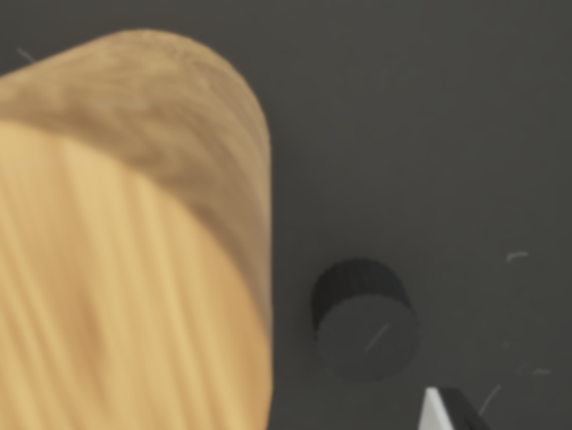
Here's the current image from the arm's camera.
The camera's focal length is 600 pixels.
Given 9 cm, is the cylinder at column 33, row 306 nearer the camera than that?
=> yes
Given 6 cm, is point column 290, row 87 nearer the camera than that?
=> no
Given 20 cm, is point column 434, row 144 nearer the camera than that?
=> yes
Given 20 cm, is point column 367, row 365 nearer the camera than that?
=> yes
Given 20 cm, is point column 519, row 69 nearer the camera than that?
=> yes
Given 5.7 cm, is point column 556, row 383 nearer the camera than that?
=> no
